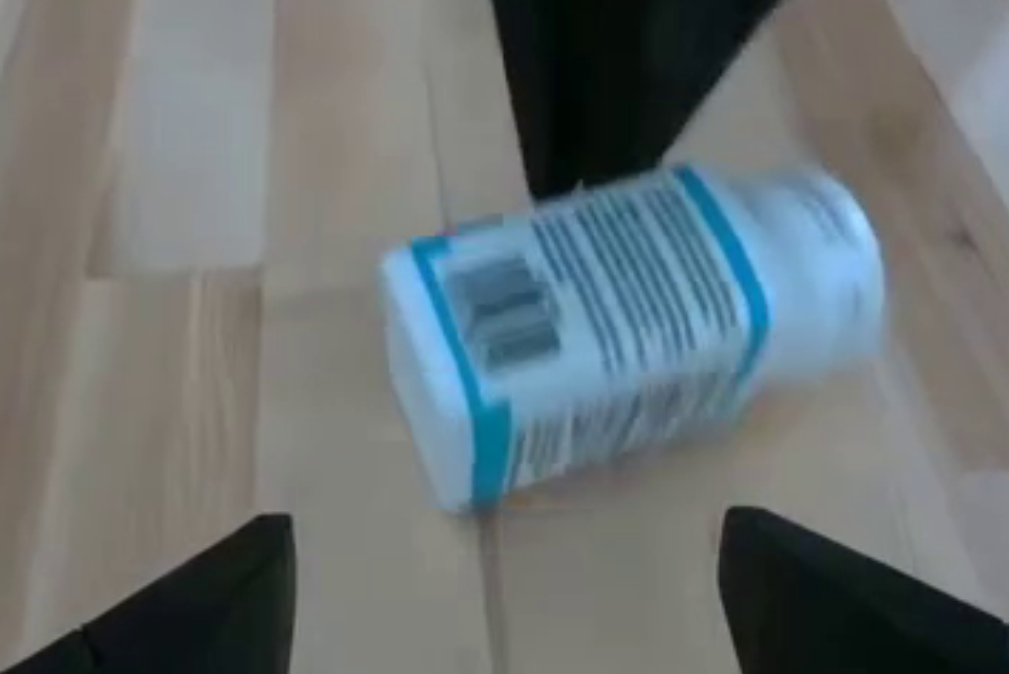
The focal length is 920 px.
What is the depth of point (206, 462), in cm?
19.1
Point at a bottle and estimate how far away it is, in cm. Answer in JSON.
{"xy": [598, 317], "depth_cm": 14.8}
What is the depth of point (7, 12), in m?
0.29
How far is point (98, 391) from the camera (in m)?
0.20
